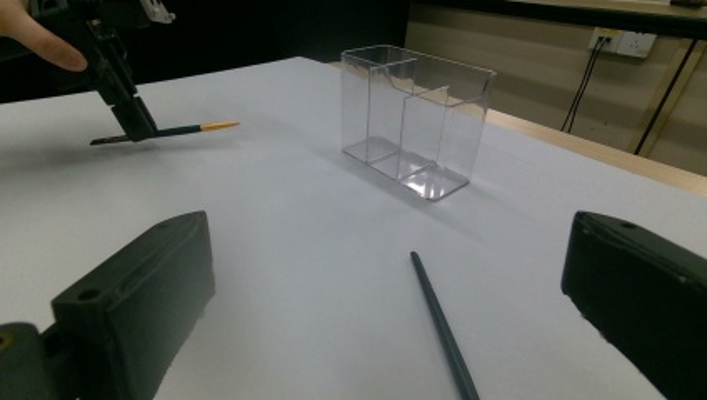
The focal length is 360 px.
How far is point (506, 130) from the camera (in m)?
0.44
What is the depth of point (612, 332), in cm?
7.9
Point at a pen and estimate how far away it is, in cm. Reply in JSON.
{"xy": [456, 360], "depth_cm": 18.4}
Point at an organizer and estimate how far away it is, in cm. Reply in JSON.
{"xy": [416, 95], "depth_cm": 27.8}
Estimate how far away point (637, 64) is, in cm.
118.2
